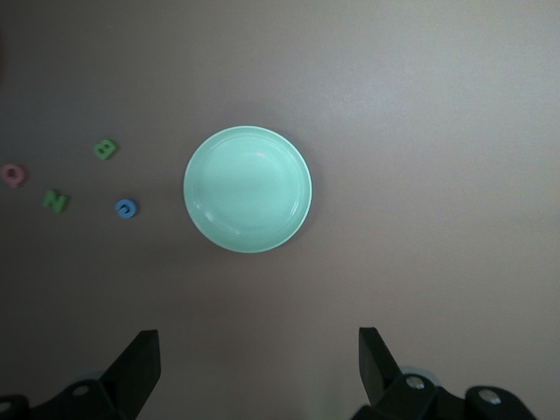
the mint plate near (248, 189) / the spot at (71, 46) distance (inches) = 13.5
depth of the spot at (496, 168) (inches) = 21.0
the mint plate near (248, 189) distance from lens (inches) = 21.5
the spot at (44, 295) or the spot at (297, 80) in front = spot at (297, 80)
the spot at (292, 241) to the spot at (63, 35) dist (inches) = 18.6
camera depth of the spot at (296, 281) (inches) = 22.8
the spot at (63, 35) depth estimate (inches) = 19.8
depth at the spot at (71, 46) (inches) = 20.0
